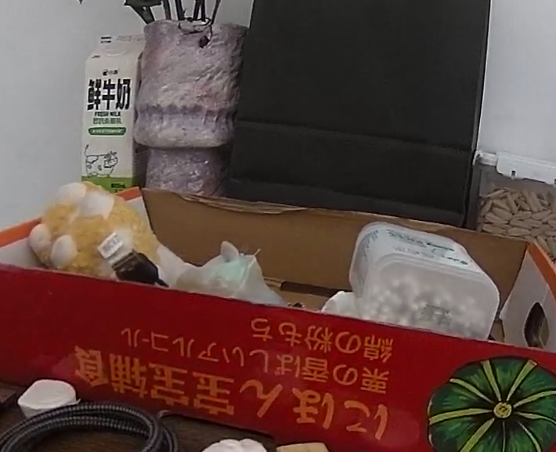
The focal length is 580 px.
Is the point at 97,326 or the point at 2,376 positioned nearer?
the point at 97,326

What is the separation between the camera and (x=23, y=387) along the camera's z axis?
0.944 ft

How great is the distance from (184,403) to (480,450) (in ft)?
0.445

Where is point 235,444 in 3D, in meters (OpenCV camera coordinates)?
(-0.018, 0.085, 0.217)

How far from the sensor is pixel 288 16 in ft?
1.959

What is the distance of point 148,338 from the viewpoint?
0.254 metres

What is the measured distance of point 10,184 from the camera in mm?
911

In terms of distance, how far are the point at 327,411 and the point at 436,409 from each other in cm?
4.7

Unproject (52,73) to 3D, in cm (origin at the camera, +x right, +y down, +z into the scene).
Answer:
(-35.0, -25.0, 84.4)

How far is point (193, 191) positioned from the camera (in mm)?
672

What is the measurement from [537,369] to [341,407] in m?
0.084

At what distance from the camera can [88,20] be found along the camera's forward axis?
2.643ft

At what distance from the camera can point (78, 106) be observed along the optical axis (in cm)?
83.4

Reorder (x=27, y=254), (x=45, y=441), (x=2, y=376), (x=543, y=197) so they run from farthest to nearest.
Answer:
1. (x=543, y=197)
2. (x=27, y=254)
3. (x=2, y=376)
4. (x=45, y=441)

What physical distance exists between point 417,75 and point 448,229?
19.6 cm

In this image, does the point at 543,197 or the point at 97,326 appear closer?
the point at 97,326

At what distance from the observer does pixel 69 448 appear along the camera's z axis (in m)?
0.239

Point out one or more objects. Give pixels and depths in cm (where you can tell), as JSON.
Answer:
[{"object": "coiled braided grey cable", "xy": [84, 448]}, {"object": "small white round charger puck", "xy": [47, 397], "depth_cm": 25.9}]
